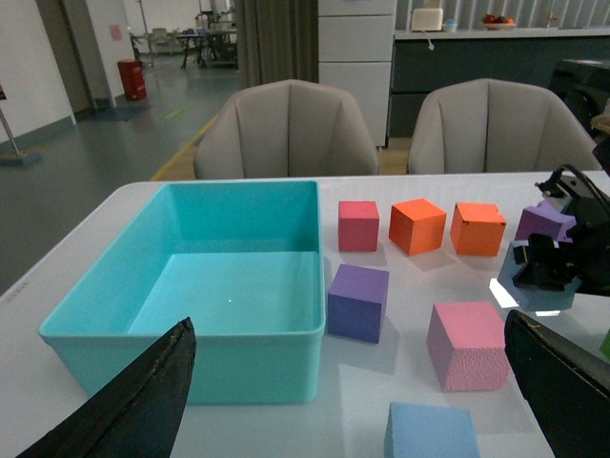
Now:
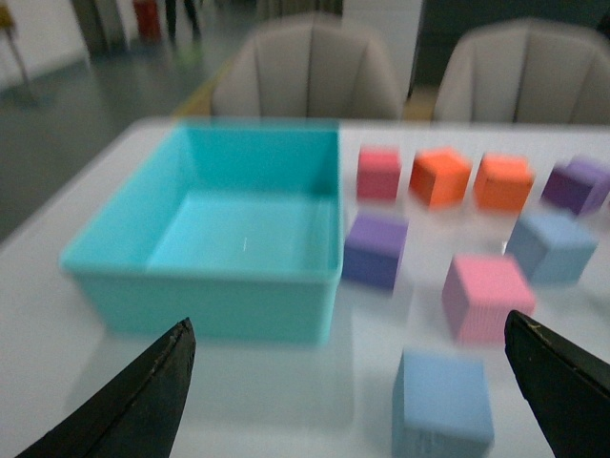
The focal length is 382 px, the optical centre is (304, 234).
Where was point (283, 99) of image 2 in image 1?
[264, 154]
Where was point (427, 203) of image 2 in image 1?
[407, 250]
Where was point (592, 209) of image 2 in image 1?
hidden
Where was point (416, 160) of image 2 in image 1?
[394, 209]
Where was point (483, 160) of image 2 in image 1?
[457, 206]
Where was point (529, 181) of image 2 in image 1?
[502, 225]
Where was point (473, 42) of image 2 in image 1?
[440, 97]
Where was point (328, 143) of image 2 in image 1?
[308, 194]
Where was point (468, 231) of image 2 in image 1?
[448, 276]
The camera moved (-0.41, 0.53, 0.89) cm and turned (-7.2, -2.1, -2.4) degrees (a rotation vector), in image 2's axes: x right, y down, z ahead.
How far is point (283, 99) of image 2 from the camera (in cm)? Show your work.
Same point in image 1: (264, 154)
Lens distortion: small
With the camera's turn undone = (264, 154) rotated by (7.2, 2.1, 2.4) degrees = (281, 101)
Shift in x = 281 − 283 = -2 px, too small to triangulate
Depth by eye ≈ 101.1 cm
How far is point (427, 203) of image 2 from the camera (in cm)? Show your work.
Same point in image 1: (407, 250)
Lens distortion: small
With the camera's turn undone = (407, 250) rotated by (7.2, 2.1, 2.4) degrees = (423, 206)
Shift in x = 423 − 427 = -4 px, too small to triangulate
Depth by eye ≈ 55.6 cm
